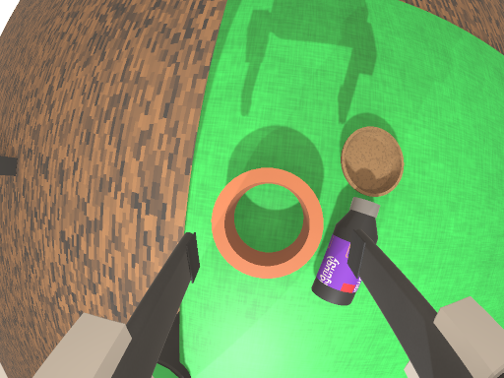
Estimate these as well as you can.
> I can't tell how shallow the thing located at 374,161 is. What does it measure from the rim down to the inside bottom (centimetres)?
1.5 centimetres
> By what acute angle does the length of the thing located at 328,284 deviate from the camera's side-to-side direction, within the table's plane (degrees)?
72°
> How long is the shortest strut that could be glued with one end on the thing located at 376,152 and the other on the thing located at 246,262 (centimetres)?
4.1 centimetres
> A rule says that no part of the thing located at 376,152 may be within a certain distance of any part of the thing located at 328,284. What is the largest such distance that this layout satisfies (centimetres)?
0.6 centimetres
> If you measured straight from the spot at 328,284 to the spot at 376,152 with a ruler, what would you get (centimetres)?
15.2 centimetres
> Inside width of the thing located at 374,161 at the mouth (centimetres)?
6.8 centimetres
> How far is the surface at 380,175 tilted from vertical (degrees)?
90°
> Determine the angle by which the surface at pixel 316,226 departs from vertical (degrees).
90°
